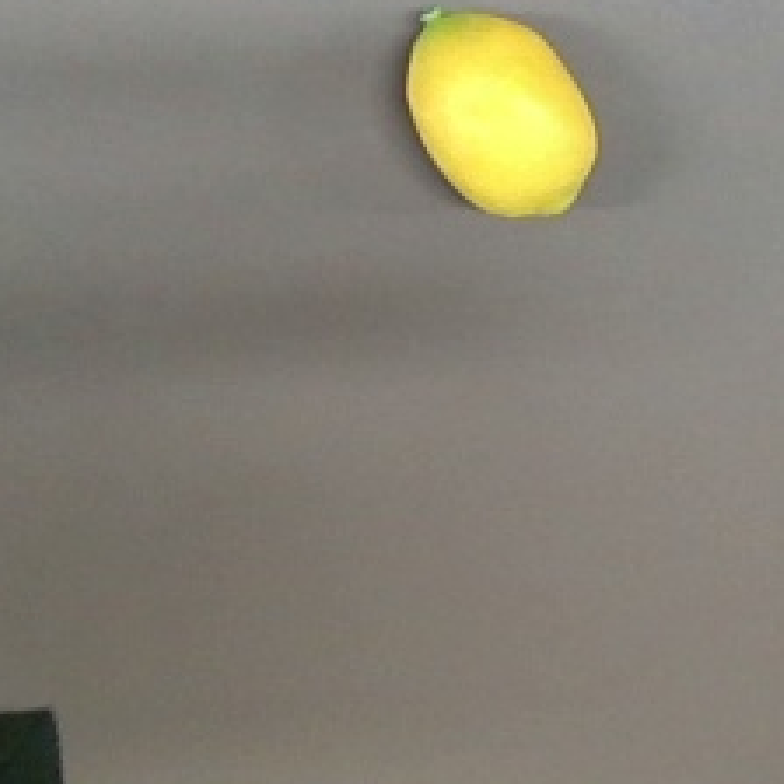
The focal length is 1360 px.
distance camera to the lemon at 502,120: 51.2cm
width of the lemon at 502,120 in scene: 8.5cm
